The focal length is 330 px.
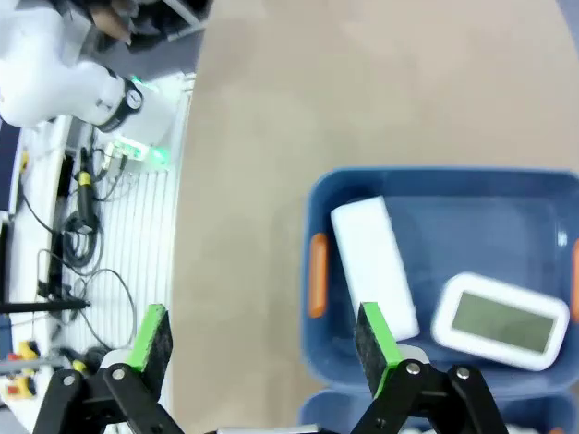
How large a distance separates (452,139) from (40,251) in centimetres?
107.3

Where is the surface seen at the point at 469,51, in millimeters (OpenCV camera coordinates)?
(236, -219, 358)

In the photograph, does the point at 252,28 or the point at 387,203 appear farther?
the point at 252,28

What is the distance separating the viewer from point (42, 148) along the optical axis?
0.871 meters

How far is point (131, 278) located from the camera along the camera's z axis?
69.5cm

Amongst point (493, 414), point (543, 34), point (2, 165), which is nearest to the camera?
point (493, 414)

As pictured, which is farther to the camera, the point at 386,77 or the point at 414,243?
the point at 386,77

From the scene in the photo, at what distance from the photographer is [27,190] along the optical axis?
35.10 inches

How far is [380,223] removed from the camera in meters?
0.289

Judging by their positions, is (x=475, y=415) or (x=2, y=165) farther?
(x=2, y=165)

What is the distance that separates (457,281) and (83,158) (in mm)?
933

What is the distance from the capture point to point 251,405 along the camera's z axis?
392 millimetres

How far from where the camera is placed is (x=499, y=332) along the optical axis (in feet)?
0.834

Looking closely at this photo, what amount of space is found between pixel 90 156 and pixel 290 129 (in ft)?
2.188

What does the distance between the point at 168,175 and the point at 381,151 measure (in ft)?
1.607

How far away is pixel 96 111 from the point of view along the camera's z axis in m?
0.556

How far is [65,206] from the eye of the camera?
33.08 inches

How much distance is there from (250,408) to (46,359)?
0.757 meters

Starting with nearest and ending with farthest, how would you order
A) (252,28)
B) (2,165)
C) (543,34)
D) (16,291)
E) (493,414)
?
(493,414) → (543,34) → (252,28) → (2,165) → (16,291)

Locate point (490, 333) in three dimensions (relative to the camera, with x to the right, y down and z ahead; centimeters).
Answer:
(18.7, 10.7, 25.7)

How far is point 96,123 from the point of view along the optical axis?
0.588 meters

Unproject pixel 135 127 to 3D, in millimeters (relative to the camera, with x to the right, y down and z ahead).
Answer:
(-329, -192, 647)

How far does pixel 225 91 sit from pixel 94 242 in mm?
558
